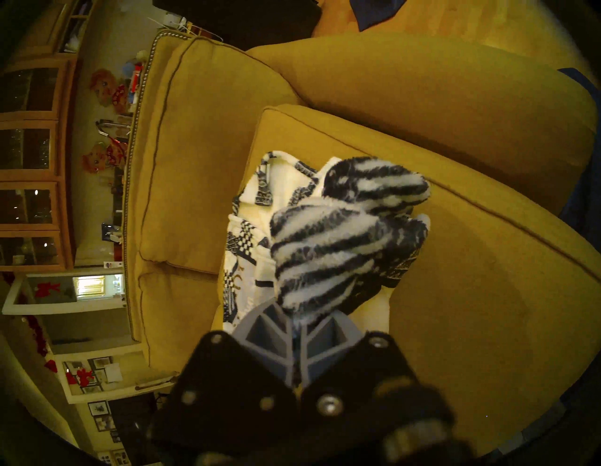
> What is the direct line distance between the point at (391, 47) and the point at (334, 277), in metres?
Approximately 0.403m.
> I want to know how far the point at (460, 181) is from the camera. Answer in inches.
Approximately 9.8in.
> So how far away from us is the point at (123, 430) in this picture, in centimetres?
Approximately 284.6cm.
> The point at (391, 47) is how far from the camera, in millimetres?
Approximately 314mm.
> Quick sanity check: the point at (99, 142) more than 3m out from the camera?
No.
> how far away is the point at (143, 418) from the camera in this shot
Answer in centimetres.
Approximately 310.3cm.
